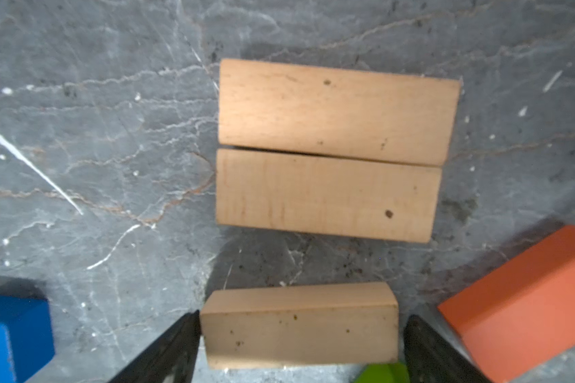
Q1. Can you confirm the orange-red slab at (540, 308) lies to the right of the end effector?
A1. Yes.

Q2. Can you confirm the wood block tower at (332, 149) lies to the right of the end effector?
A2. Yes.

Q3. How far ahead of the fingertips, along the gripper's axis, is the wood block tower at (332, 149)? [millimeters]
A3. ~11 millimeters.

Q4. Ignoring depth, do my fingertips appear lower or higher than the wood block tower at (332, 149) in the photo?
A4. Lower.

